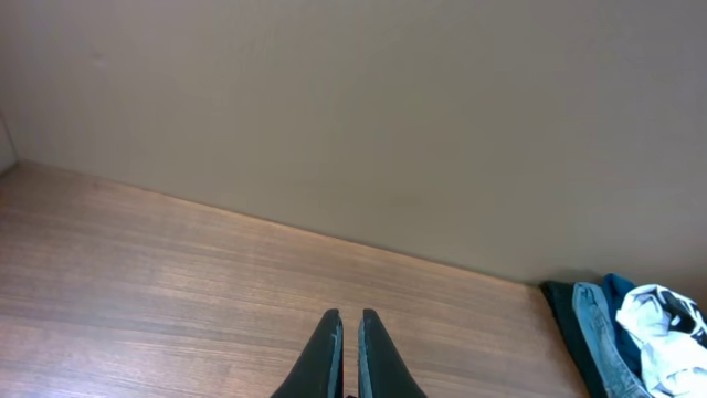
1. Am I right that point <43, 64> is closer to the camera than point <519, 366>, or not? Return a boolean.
True
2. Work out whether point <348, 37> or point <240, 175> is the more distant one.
The more distant is point <240, 175>.
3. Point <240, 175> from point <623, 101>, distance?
Roughly 23.3 inches.
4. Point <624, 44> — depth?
Roughly 17.1 inches.
